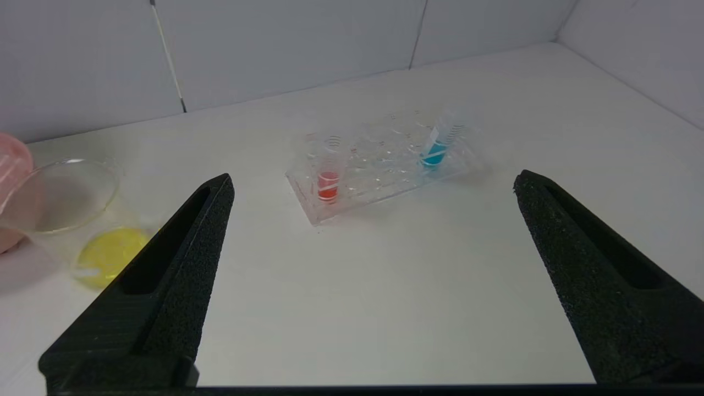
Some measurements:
Question: Checking: how far is the spot at pixel (x=69, y=92) from my camera right now?
Answer: 42.9 centimetres.

Question: Can you tell if the spot at pixel (x=270, y=180) is more than 69 centimetres away from the camera?
Answer: Nope.

Question: How far into the scene is the spot at pixel (x=365, y=258), counting from the camera?
Answer: 39.8 centimetres.

Question: Need to know the nearer one: the spot at pixel (x=605, y=351) or the spot at pixel (x=290, y=266).
Answer: The spot at pixel (x=605, y=351).

